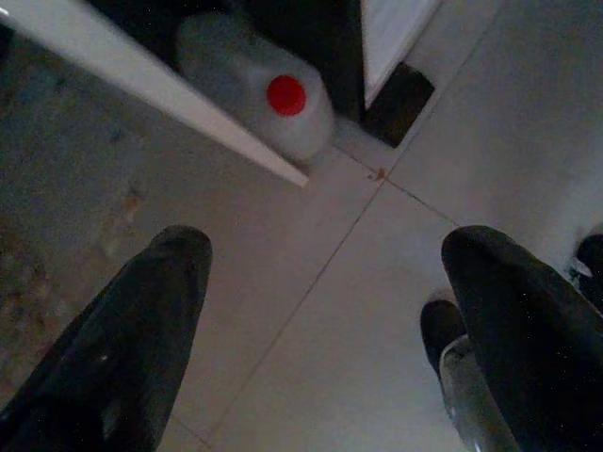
> please estimate depth for the surface at <255, 83>
(Unit: cm) Roughly is fine.
48
> depth of the surface at <1, 104>
(Unit: cm) Roughly is fine.
85
> Which sits closer to the camera, the surface at <497, 276> or the surface at <372, 325>, in this frame?
surface at <497, 276>
> Give the depth of the surface at <392, 39> relative to the camera. (Unit: cm) Roughly is fine.
53
> Find the depth of the surface at <325, 269>. (Unit: cm) Roughly is fine.
65
> Need depth of the surface at <332, 187> from the camera. (Unit: cm) Roughly is fine.
65
> how far away is the surface at <372, 325> from the surface at <332, 187>
(Unit: cm) Roughly is fine.
24
> What distance is there between the surface at <497, 276> and the surface at <392, 39>? (Unit: cm) Roughly is fine.
53
